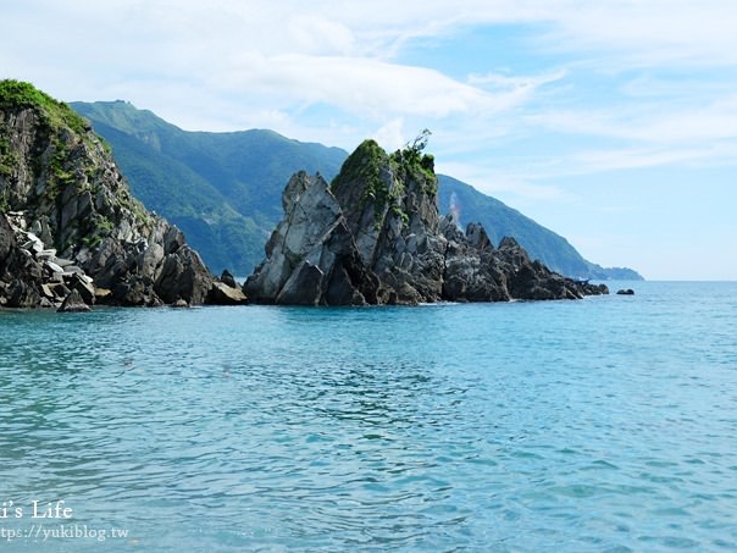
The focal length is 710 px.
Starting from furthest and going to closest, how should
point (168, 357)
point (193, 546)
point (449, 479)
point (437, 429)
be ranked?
1. point (168, 357)
2. point (437, 429)
3. point (449, 479)
4. point (193, 546)

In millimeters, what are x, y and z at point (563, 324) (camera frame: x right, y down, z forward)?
(19762, 4846, 72263)

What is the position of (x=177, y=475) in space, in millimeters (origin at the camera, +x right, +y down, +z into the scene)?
(-4333, 4515, 16079)

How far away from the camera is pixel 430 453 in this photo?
1875cm

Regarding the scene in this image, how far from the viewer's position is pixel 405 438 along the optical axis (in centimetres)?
2038

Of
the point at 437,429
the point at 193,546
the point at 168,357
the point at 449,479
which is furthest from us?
the point at 168,357

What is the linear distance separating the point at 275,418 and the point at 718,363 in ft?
94.6

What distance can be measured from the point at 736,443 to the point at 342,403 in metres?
12.8

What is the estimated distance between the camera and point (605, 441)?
803 inches

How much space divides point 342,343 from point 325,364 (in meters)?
10.6

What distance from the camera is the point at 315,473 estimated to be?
1673 cm

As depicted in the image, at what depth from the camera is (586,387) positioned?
30.9 metres

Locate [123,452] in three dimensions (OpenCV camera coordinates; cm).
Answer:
(-622, 447, 1802)

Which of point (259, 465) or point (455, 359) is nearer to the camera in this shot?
point (259, 465)

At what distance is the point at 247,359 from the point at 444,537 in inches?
1102

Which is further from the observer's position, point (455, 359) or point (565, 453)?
point (455, 359)

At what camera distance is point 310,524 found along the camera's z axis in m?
13.2

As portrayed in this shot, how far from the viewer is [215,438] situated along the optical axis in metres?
19.9

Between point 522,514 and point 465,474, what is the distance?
2.88 meters

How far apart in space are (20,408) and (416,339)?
3244 cm

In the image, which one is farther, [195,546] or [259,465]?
[259,465]

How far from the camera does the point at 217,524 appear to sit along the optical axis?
12934 mm

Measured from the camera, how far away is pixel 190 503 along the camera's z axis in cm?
1407
